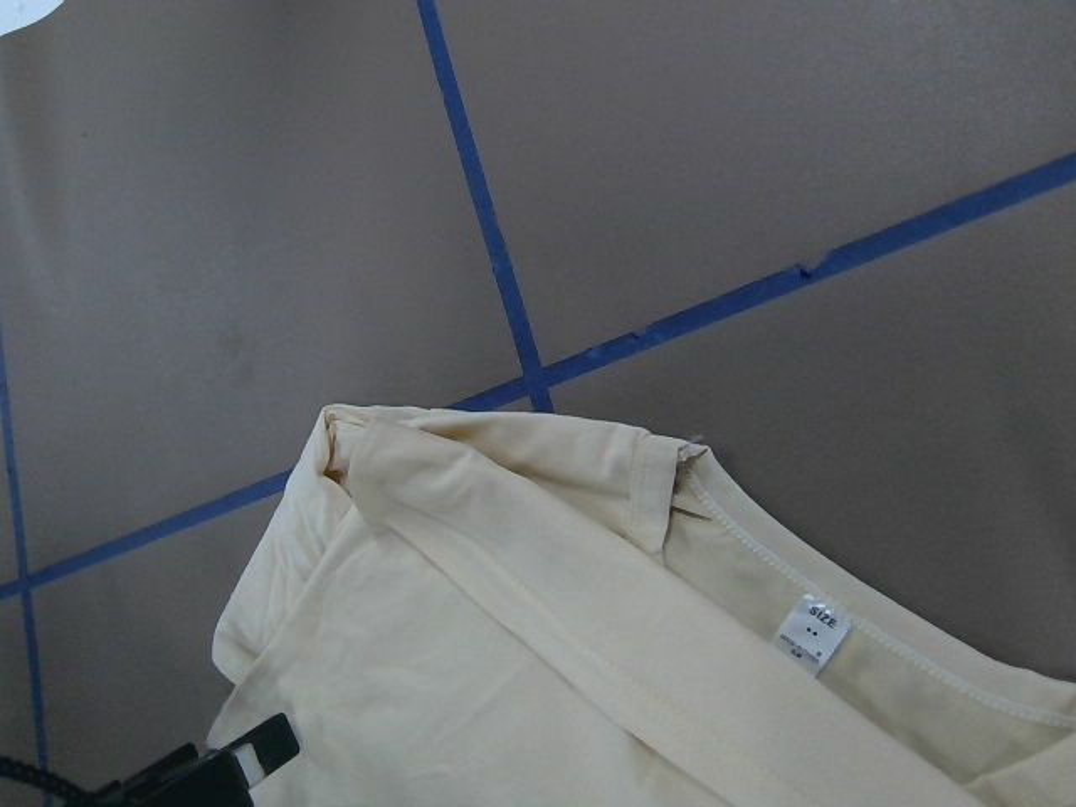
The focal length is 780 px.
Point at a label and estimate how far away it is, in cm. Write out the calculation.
Position in the image: (812, 631)
Opposite edges: (792, 660), (831, 605)
Apparent span = √((831 − 792)² + (660 − 605)²) = 67 px
Physical span ≈ 2.6 cm
Distance from the camera = focal length × physical span ÷ apparent span = 780 × 2.6 ÷ 67 = 30.3 cm
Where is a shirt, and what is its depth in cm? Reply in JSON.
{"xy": [501, 609], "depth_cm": 35.5}
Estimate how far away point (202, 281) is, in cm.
46.8
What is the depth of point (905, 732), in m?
0.278
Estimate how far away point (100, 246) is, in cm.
51.6
